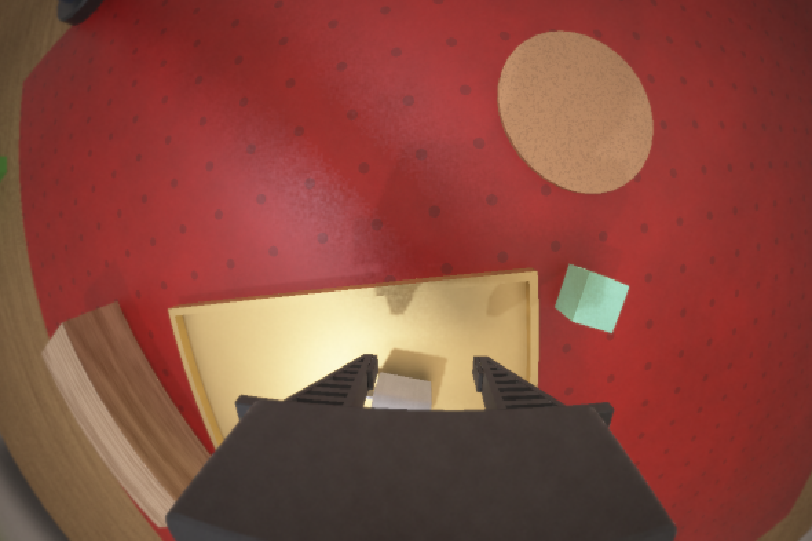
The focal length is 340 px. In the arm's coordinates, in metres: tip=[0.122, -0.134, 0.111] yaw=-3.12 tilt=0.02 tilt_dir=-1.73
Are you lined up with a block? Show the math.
Block: at (591, 299)
Spot straight below the gripper: (425, 338)
Offset right in the image ~ 0.080 m
Offset up in the image ~ 0.028 m
Image right, in the arm's axes = (cos(yaw), sin(yaw)) = (cos(-3.12), sin(-3.12)) = (-1.000, -0.022)
Image up, in the arm's axes = (-sin(yaw), cos(yaw)) = (0.022, -1.000)
Move = offset right * image right + offset up * image up = 0.080 * (-1.000, -0.022) + 0.028 * (0.022, -1.000) = (-0.079, -0.030) m
New position = tip + move = (0.122, -0.134) + (-0.079, -0.030) = (0.043, -0.164) m
Length of the move = sqrt((-0.079)**2 + (-0.030)**2) = 0.085 m
Lined up (within 0.02 m)? 0.085 >= 0.02, so no
